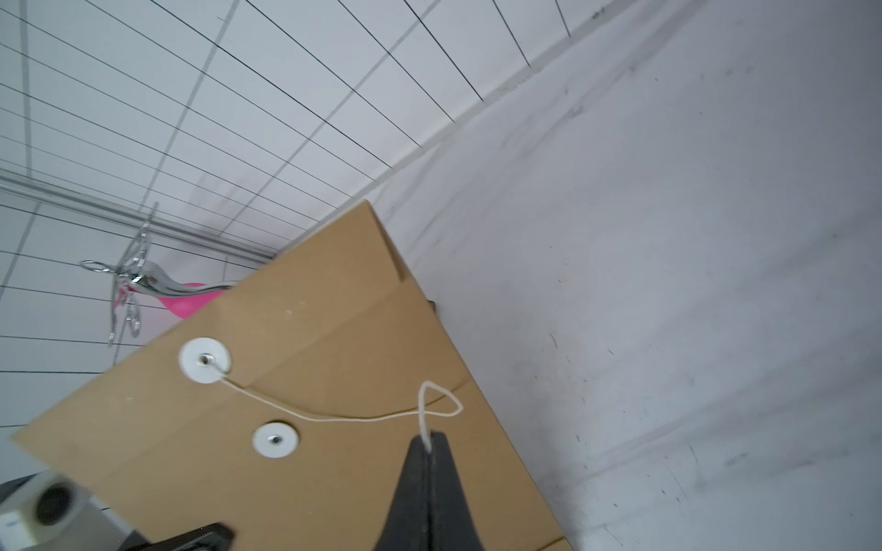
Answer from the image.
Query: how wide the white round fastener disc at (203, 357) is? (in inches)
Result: 1.1
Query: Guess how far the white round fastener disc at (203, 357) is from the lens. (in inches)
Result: 6.5
